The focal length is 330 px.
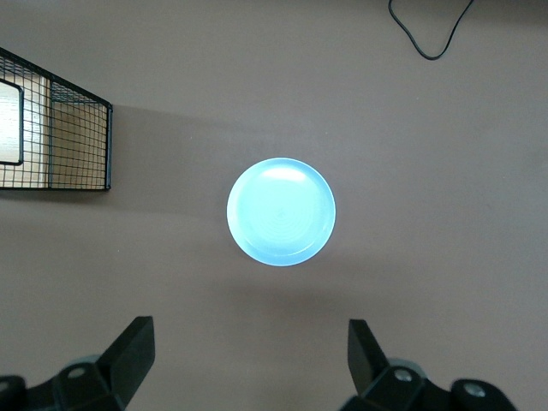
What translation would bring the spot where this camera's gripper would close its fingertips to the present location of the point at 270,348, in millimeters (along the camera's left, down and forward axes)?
(0, 195, 432)

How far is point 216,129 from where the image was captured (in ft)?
1.915

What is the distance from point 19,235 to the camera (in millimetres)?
613

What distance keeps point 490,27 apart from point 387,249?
0.409 m

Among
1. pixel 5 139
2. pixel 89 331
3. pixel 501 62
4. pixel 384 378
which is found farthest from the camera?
pixel 89 331

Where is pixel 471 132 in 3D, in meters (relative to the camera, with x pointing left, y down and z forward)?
(-0.332, -0.127, 0.559)

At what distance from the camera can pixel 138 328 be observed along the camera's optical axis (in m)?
0.135

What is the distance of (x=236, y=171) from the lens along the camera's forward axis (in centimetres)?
58.6

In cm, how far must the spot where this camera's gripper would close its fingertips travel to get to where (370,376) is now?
6.6

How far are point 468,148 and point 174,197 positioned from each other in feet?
1.701

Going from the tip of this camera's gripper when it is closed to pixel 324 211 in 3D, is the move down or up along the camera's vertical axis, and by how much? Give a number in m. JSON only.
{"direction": "up", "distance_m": 0.053}

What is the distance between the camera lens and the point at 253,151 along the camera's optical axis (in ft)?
1.911

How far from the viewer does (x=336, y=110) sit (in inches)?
22.45

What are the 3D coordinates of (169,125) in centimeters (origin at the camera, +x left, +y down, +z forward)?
(18.9, -14.5, 58.7)

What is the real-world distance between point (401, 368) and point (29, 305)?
0.730 metres

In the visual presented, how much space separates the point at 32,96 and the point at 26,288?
1.266 ft

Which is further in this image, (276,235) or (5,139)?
(276,235)

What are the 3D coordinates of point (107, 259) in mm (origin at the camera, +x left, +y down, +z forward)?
(310, 96, 605)

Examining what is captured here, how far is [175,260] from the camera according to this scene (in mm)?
599

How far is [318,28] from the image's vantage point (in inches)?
22.23

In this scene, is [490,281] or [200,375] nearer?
[490,281]

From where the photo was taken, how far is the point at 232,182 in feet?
1.927

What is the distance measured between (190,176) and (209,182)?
3.6 cm

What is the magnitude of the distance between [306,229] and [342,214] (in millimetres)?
68

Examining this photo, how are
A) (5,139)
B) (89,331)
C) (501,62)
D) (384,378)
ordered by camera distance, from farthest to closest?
(89,331) > (501,62) > (5,139) > (384,378)

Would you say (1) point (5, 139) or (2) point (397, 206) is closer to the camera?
(1) point (5, 139)

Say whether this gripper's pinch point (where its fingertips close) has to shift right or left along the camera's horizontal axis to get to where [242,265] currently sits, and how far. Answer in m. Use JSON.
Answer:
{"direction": "left", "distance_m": 0.049}
